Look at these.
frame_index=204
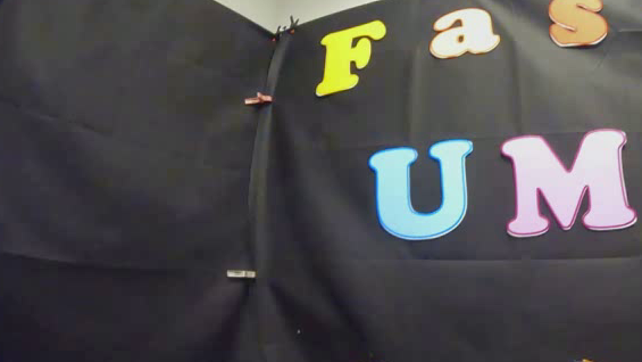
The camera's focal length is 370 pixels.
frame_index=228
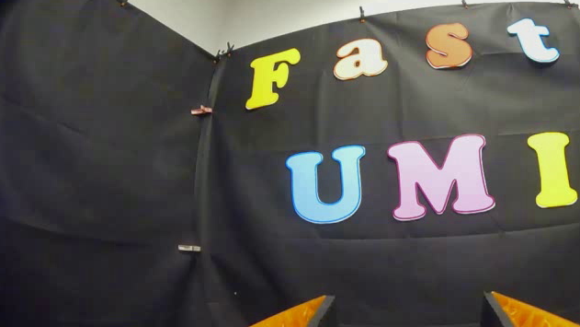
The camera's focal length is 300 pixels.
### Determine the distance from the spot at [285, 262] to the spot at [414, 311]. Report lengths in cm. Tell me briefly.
51.0 cm

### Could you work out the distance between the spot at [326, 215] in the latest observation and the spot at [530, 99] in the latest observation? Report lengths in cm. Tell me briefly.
Estimated: 89.5 cm.

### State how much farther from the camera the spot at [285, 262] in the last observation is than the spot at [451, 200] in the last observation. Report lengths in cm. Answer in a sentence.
The spot at [285, 262] in the last observation is farther by 25.4 cm.

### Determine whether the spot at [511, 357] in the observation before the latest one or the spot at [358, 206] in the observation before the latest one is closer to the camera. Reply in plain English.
Going with the spot at [511, 357] in the observation before the latest one.

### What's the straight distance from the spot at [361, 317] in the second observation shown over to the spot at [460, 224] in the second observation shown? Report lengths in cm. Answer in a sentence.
I get 50.3 cm.

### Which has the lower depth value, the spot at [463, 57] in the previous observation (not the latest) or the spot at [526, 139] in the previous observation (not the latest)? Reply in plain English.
Looks like the spot at [526, 139] in the previous observation (not the latest).

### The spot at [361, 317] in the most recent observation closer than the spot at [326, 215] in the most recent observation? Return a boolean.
True

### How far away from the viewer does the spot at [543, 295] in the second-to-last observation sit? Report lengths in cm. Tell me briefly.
74.2 cm or so.

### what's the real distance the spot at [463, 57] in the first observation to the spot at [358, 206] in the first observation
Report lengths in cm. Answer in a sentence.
The distance is about 66.8 cm.

